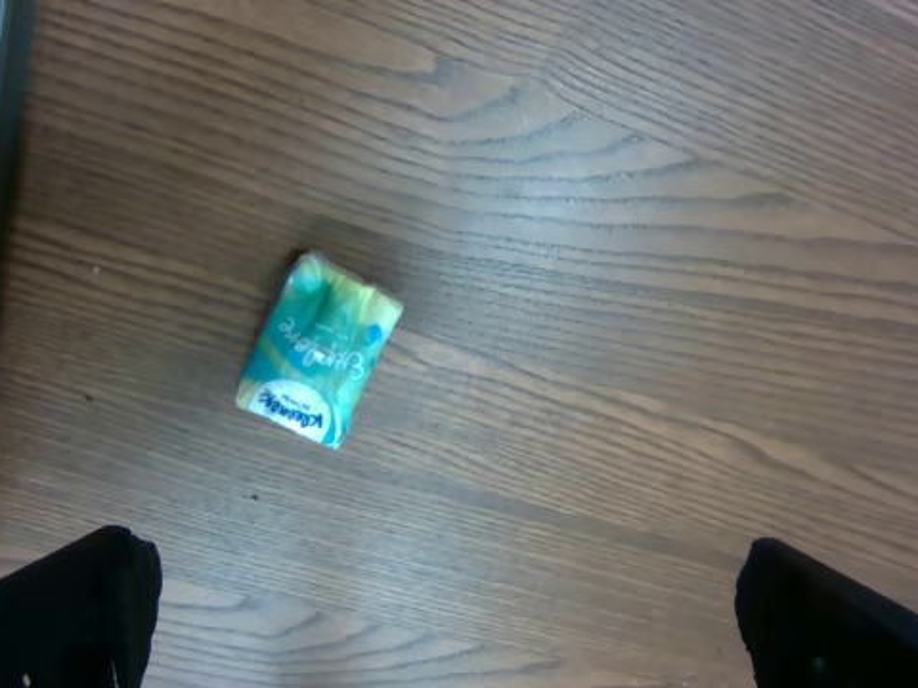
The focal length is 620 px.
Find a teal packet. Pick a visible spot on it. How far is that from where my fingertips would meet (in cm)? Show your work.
Where the fingertips would meet: pixel (434, 565), depth: about 9.5 cm
Teal packet: pixel (333, 316), depth: about 26.3 cm
Forward = object depth - fingertip depth = 26.3 - 9.5 = 16.8 cm
Right of the fingertips: about -4.4 cm
Down from the fingertips: about -4.6 cm
Straight-line distance = sqrt(forward^2 + right^2 + down^2) = sqrt(16.8^2 + (-4.4)^2 + (-4.6)^2) = 18.0 cm
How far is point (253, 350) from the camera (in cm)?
27.0
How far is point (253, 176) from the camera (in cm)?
27.5
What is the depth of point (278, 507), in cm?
31.5
